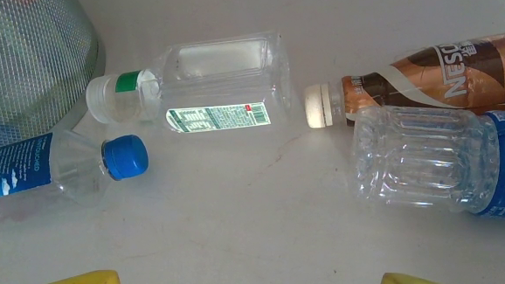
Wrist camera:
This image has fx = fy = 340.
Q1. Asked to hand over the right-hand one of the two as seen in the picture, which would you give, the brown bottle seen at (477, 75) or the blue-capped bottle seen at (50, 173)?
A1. the brown bottle

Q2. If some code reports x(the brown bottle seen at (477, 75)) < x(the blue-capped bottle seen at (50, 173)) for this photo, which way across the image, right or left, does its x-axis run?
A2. left

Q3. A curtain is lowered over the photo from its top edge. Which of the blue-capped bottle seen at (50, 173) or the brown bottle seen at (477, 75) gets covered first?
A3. the brown bottle

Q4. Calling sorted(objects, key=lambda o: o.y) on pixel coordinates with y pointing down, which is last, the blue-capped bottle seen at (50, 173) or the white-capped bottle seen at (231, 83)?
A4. the blue-capped bottle

